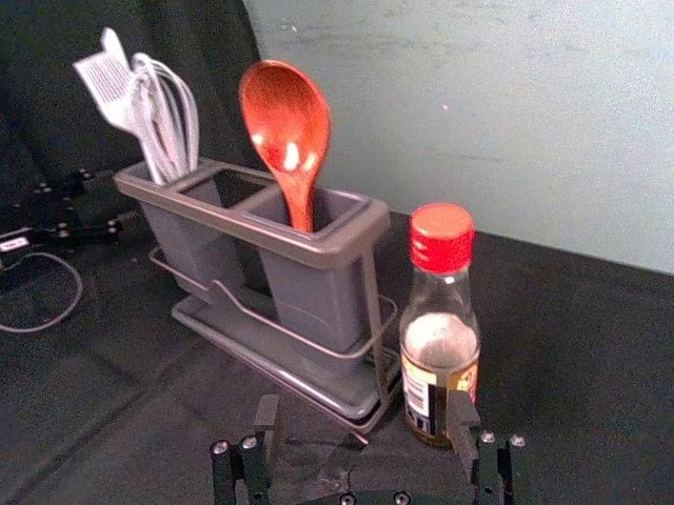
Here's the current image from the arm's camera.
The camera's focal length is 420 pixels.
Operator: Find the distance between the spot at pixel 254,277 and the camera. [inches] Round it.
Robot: Roughly 18 inches.
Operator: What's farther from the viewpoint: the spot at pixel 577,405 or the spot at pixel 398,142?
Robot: The spot at pixel 398,142.
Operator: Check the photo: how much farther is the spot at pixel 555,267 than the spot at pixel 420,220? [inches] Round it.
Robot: Roughly 8 inches.
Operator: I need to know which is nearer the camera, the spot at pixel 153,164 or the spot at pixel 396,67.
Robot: The spot at pixel 153,164.
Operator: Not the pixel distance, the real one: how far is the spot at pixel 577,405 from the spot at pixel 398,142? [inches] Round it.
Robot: Roughly 24 inches.
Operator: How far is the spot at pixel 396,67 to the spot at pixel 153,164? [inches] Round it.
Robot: Roughly 21 inches.
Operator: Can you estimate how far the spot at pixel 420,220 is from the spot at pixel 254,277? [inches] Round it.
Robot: Roughly 12 inches.
